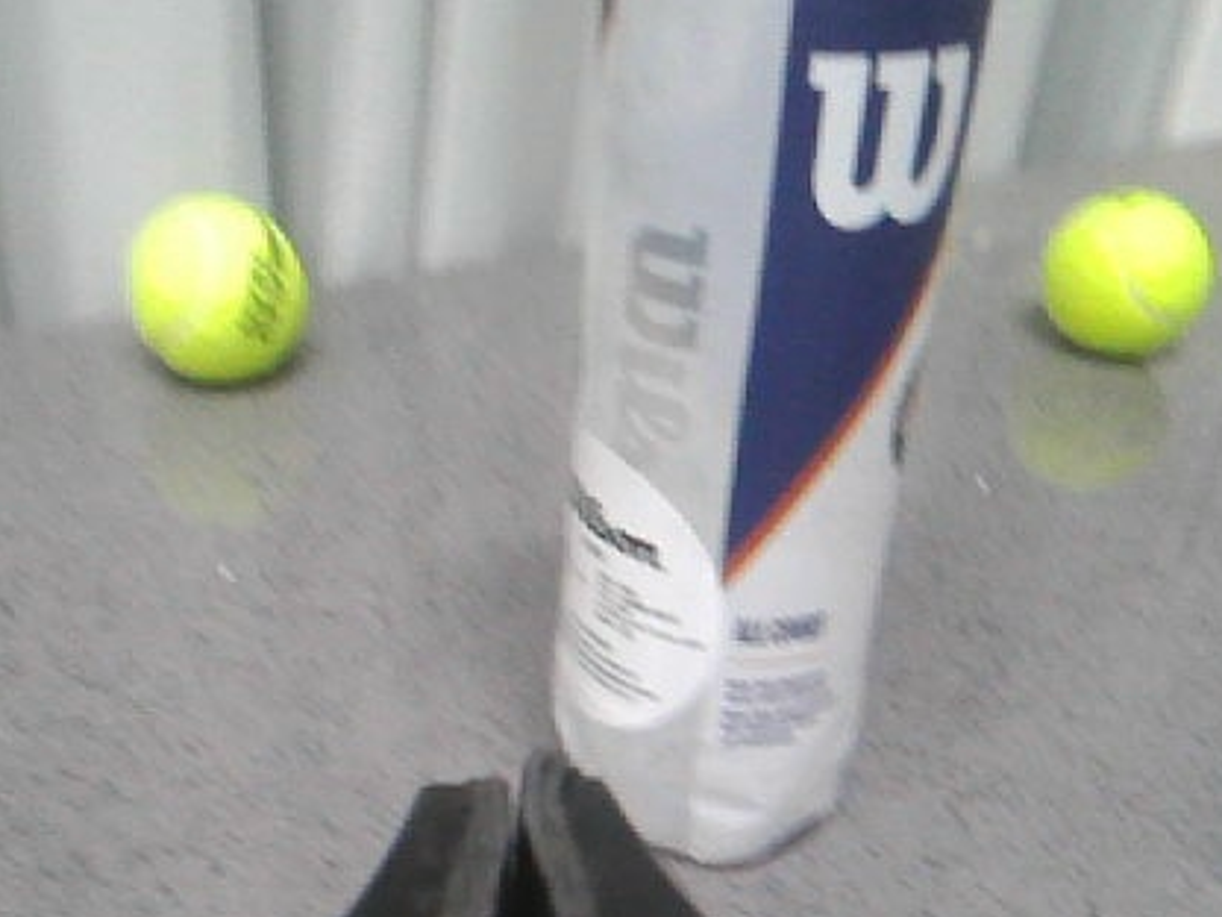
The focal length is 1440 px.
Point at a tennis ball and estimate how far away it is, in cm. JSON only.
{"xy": [218, 280], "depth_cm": 51.3}
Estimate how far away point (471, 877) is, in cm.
10.0
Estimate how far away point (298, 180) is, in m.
0.632
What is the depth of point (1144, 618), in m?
0.450
